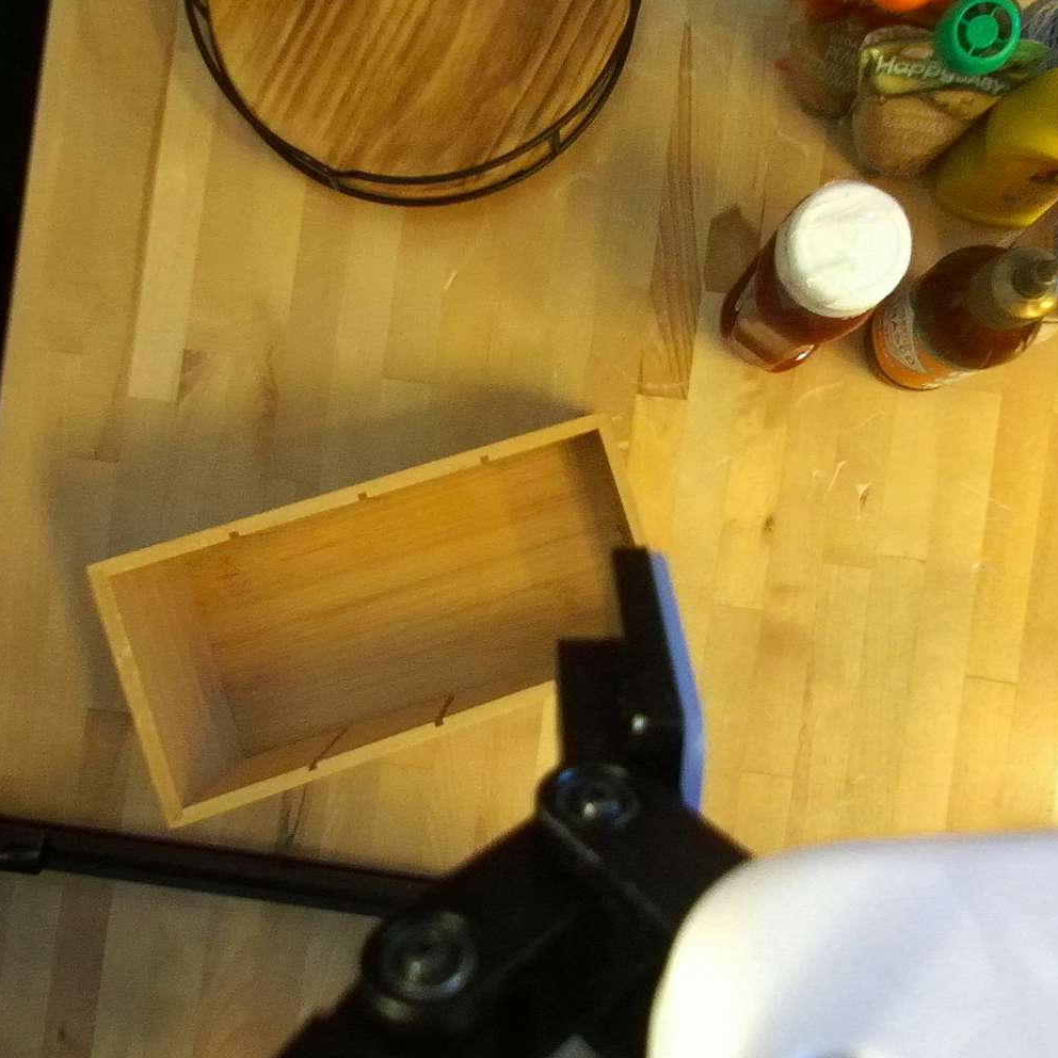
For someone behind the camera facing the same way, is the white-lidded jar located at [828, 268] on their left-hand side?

no

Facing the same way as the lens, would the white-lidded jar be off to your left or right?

right

